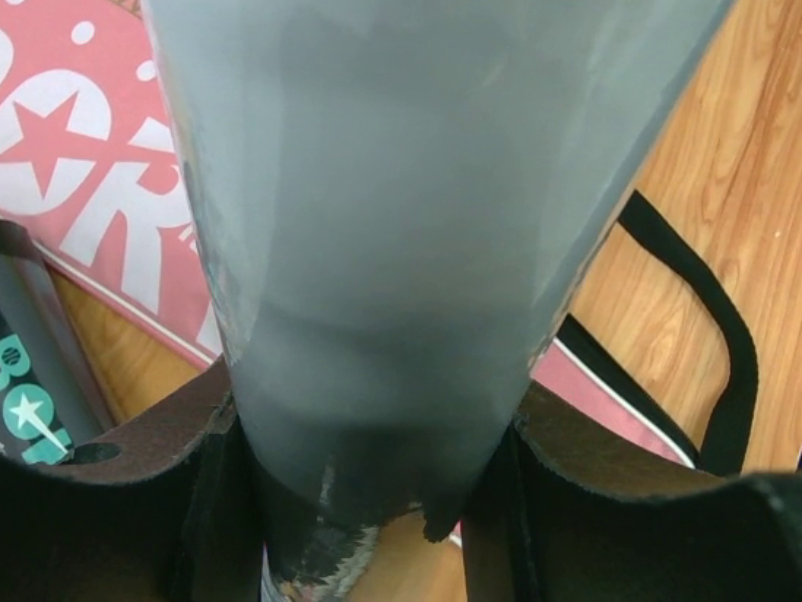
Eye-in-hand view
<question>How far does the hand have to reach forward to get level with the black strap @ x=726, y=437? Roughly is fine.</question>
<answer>approx. 4 cm</answer>
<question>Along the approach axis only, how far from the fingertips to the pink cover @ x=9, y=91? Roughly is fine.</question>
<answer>approx. 28 cm</answer>
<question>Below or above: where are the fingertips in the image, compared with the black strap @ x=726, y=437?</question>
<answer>above</answer>
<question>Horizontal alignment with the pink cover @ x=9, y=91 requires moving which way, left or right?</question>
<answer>left</answer>
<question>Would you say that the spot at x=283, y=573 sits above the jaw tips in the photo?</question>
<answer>no</answer>
